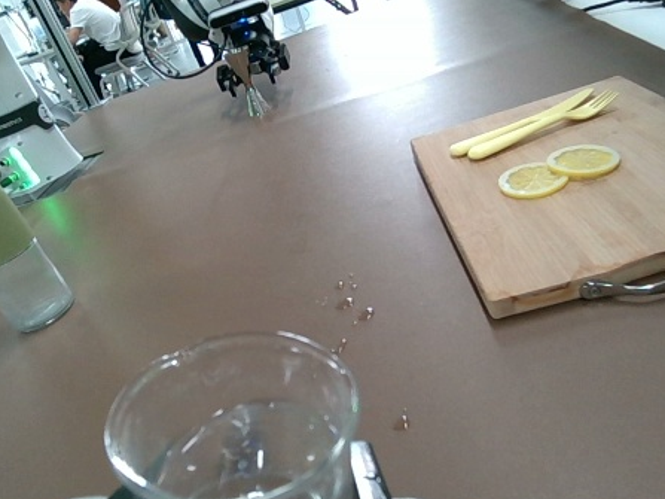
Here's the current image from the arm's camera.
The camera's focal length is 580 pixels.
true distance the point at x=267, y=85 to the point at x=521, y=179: 82 centimetres
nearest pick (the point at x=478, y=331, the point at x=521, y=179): the point at x=478, y=331
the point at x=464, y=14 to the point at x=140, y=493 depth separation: 108 centimetres
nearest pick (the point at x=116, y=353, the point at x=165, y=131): the point at x=116, y=353
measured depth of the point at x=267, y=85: 122 centimetres
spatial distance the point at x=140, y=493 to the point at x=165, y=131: 113 centimetres
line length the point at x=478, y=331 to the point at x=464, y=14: 98 centimetres
